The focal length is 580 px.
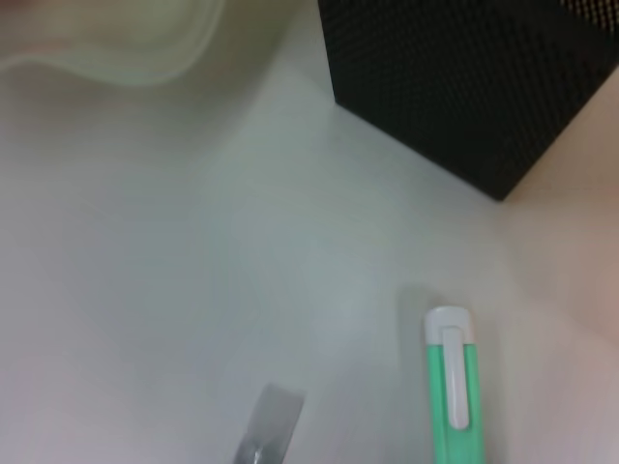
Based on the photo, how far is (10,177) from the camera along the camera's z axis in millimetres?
222

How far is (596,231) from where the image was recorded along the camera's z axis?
199 millimetres

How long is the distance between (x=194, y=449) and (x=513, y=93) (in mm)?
150

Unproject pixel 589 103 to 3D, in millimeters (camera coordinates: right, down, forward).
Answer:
(95, -45, 207)

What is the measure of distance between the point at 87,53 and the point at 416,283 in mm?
152

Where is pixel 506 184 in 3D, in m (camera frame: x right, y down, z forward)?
(0.060, -0.015, 0.184)

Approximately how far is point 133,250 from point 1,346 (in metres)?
0.058

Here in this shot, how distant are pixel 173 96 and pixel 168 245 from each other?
0.057 metres

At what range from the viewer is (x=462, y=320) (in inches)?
7.41

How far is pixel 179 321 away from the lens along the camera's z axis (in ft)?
0.679

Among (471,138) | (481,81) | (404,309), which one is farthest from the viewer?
(404,309)

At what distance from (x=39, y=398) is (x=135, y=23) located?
143 mm

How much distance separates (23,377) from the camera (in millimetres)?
208

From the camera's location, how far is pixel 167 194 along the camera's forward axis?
21.5 centimetres

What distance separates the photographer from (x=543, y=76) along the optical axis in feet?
0.400

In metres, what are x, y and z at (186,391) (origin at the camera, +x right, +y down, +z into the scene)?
(-0.045, 0.054, 0.202)

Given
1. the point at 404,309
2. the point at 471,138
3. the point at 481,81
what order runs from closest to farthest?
1. the point at 481,81
2. the point at 471,138
3. the point at 404,309

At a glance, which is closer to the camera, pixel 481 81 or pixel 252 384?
pixel 481 81

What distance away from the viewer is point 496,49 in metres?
0.124

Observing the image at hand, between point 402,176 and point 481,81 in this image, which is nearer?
point 481,81

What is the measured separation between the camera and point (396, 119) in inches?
7.57

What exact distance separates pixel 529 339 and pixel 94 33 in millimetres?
195
